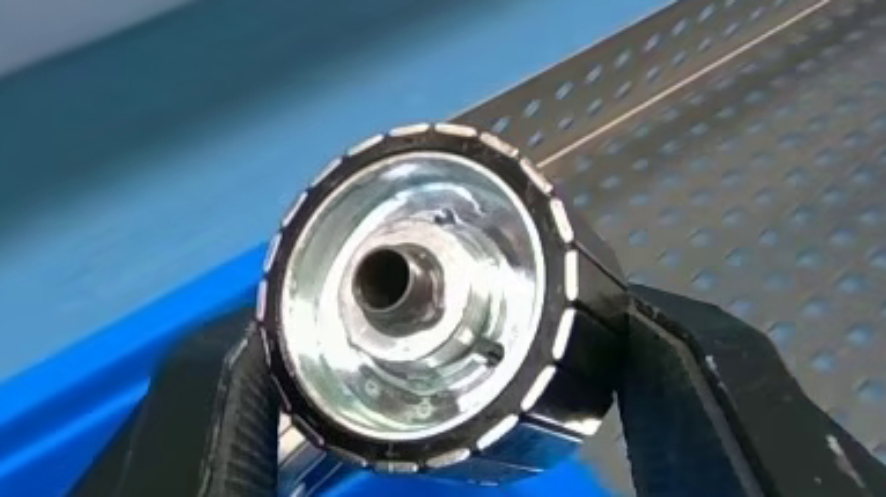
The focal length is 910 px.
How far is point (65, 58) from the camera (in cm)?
57.2
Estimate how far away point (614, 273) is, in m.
0.100
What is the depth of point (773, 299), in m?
0.295
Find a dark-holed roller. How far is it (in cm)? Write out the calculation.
Pixel: (447, 313)
Endpoints: (262, 280), (626, 321)
Apparent size = sqrt((626 - 262)^2 + (321 - 280)^2) = 366 px
True size: about 4.1 cm
Distance from the camera = focal length * true size / apparent size = 910 * 4.1 / 366 = 10.2 cm
